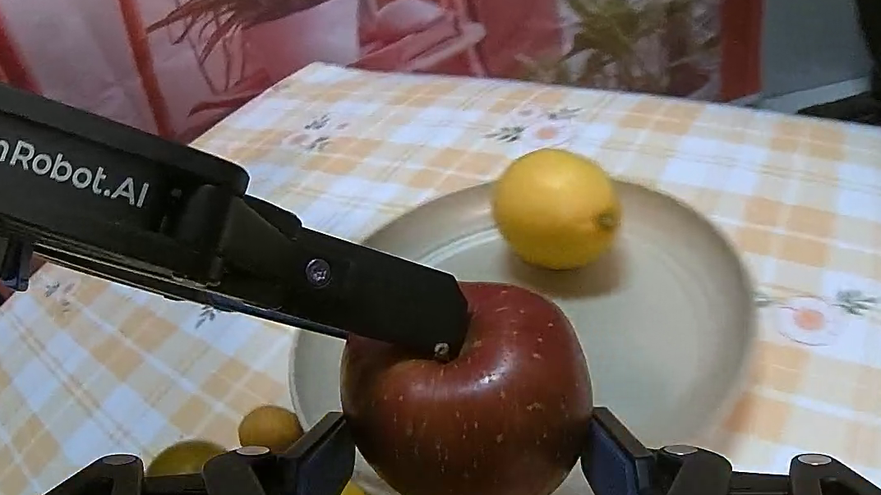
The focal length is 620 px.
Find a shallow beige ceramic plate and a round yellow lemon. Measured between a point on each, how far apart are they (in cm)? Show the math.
Shallow beige ceramic plate: pixel (661, 313), depth ≈ 25.8 cm
Round yellow lemon: pixel (557, 213), depth ≈ 26.3 cm
Offset across the image ≈ 6.3 cm
Depth offset = 26.3 - 25.8 = 0.5 cm
Total distance = √(offset across the image² + depth offset²) = √(6.3² + 0.5²) = 6.3 cm
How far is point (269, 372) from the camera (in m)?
0.294
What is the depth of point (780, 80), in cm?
130.3
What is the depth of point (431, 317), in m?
0.125
